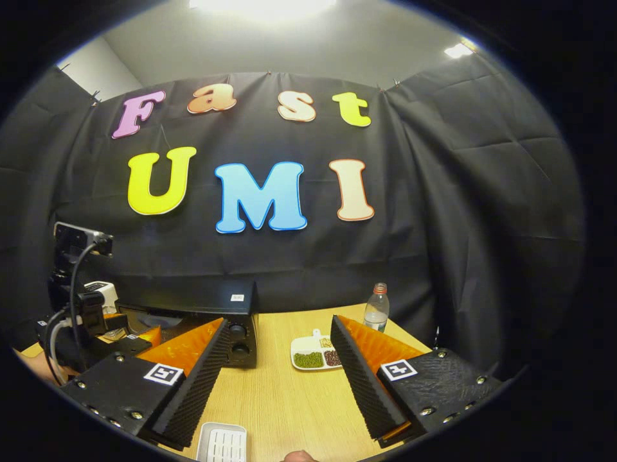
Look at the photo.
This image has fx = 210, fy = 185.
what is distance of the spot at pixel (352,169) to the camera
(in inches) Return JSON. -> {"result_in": 32.5}
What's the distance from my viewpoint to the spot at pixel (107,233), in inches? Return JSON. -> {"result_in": 22.7}
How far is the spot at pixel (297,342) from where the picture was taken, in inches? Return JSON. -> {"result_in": 18.4}
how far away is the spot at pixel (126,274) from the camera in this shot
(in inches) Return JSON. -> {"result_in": 23.8}
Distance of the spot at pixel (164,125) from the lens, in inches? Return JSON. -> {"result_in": 25.3}
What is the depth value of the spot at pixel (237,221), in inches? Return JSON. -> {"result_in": 28.2}
